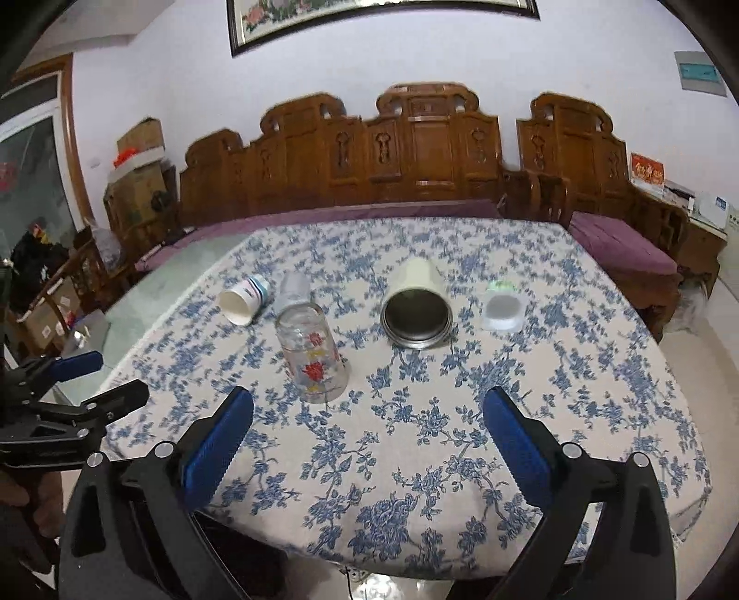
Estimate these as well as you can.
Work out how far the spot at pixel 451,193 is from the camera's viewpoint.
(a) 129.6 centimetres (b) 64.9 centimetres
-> a
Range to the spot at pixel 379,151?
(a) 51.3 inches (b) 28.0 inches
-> a
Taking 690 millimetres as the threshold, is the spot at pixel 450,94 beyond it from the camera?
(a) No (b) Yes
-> b
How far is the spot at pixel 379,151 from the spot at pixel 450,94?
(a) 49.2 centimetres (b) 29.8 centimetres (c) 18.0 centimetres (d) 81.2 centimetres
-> a
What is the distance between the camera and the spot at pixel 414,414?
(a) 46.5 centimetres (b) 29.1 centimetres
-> b
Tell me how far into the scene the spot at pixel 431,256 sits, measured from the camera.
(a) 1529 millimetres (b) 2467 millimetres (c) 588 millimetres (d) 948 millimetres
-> c
